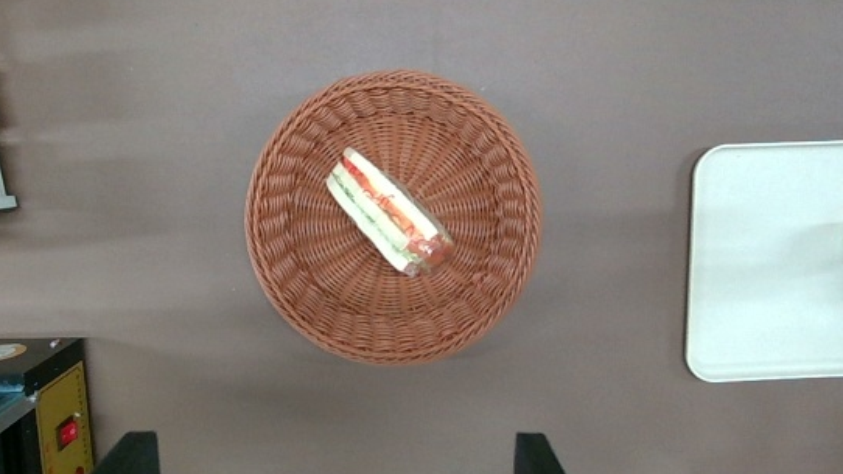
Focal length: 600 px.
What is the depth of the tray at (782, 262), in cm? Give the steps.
Actual span ≈ 25.4 cm
Endpoints: (782, 143), (782, 378)
Span in the image = 378 − 143 = 235 px
Depth = focal length × actual span ÷ span in the image = 600 × 25.4 ÷ 235 = 64.9 cm
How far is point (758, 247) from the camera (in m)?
0.633
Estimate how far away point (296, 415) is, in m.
0.653
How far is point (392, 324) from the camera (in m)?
0.615
